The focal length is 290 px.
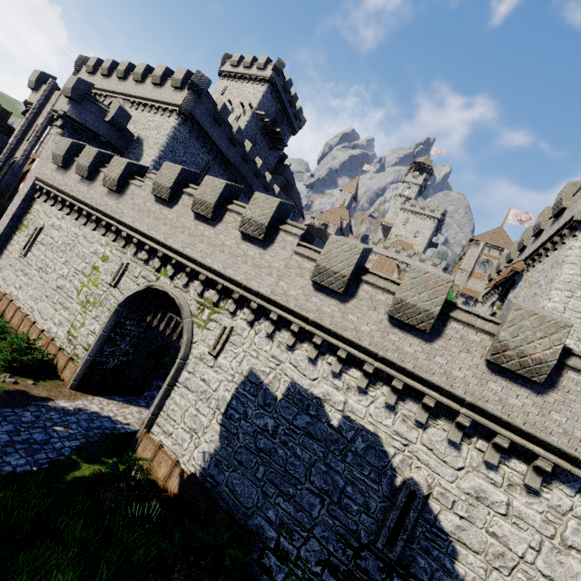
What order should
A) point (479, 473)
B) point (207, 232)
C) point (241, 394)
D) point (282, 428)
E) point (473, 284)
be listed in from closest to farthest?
point (479, 473) → point (282, 428) → point (241, 394) → point (207, 232) → point (473, 284)

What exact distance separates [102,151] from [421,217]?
76.3 m

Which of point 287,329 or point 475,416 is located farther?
point 287,329

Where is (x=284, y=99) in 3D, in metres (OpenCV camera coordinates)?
(-0.90, -29.09, 44.22)

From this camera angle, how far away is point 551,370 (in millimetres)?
7699

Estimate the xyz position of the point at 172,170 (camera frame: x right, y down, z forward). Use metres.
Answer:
(-5.90, -5.99, 14.48)

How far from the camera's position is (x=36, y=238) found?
61.3 ft

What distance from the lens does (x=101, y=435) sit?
12.3 metres

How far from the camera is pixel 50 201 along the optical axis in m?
19.3

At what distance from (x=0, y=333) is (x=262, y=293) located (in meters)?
15.3

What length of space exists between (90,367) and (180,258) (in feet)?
24.3

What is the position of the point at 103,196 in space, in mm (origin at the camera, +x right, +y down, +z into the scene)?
(-10779, -5402, 16703)

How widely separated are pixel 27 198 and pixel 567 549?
30727 millimetres

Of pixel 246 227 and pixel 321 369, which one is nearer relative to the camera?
pixel 321 369

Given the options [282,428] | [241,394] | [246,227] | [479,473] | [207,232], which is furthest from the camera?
[207,232]

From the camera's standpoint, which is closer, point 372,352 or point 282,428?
point 372,352

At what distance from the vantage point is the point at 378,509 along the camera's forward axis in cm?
894

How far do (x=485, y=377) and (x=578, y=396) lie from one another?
6.94 feet

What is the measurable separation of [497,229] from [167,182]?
2110 inches

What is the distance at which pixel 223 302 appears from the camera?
12.7 meters

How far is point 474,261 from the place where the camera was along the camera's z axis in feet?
151

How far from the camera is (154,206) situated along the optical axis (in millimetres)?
14992

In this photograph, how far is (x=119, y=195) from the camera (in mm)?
16234
